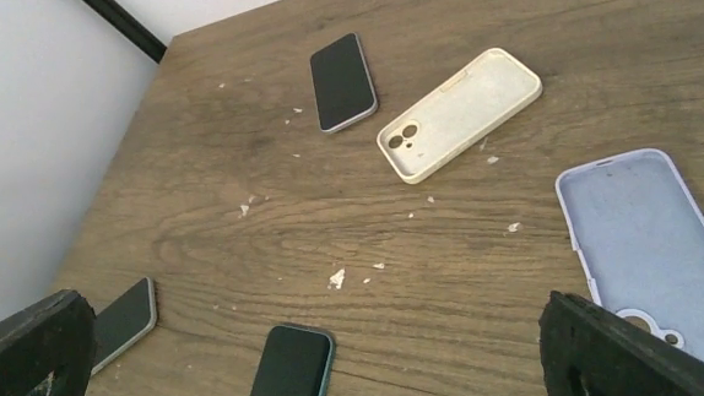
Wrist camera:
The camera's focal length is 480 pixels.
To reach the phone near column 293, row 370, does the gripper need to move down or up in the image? Down
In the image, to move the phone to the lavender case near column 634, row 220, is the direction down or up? Up
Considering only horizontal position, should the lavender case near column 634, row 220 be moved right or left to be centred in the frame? Left
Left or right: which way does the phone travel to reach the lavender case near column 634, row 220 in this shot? Right
